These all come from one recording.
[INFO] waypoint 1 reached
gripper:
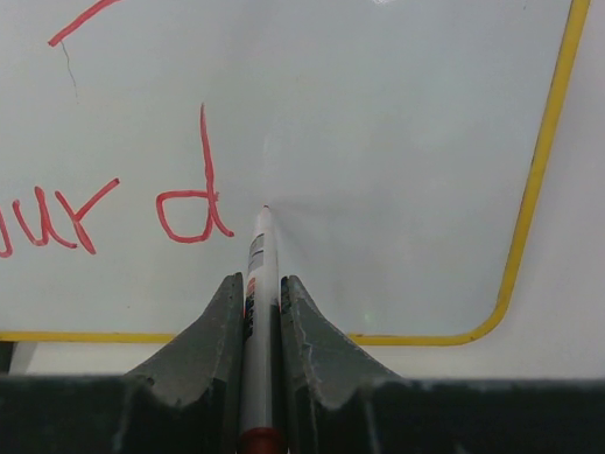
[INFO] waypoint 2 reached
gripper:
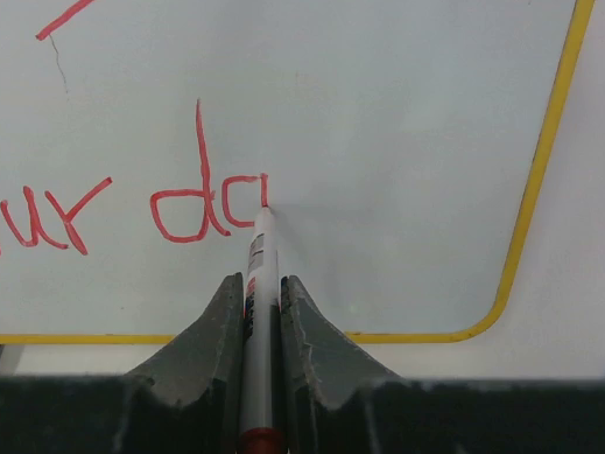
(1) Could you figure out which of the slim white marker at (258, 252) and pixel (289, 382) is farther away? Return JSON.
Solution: {"value": "slim white marker at (258, 252)"}
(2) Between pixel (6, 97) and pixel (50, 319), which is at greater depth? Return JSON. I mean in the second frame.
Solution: {"value": "pixel (50, 319)"}
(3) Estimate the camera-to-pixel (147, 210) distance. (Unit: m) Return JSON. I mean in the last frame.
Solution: {"value_m": 0.23}
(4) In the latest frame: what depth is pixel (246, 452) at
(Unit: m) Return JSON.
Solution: {"value_m": 0.08}
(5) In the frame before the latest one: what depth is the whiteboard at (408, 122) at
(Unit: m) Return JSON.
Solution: {"value_m": 0.22}
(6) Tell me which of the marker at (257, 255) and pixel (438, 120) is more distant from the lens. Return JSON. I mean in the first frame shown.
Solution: {"value": "pixel (438, 120)"}
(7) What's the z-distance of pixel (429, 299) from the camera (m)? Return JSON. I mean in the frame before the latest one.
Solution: {"value_m": 0.26}
